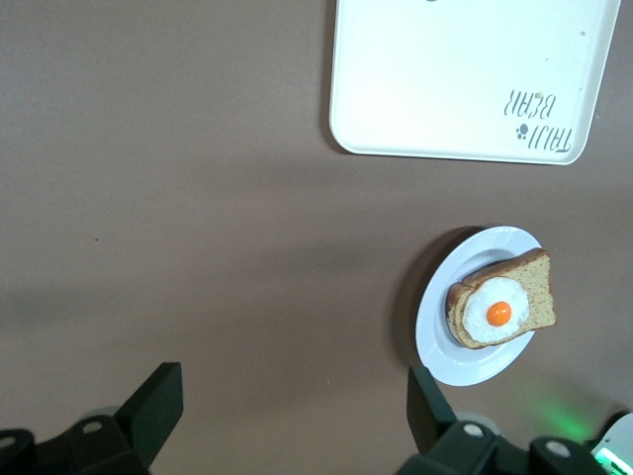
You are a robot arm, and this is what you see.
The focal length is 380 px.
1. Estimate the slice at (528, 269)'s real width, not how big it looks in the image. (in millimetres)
144 millimetres
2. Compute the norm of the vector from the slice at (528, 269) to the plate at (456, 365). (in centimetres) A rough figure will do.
15 centimetres
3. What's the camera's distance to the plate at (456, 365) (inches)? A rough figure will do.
20 inches
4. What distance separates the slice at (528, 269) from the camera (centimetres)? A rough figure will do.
48 centimetres
